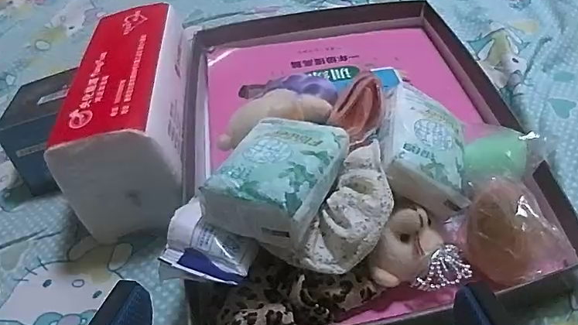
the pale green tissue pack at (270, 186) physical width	5.1 centimeters.
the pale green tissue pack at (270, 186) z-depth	21.7 centimeters.
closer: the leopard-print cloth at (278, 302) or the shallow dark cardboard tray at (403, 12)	The leopard-print cloth.
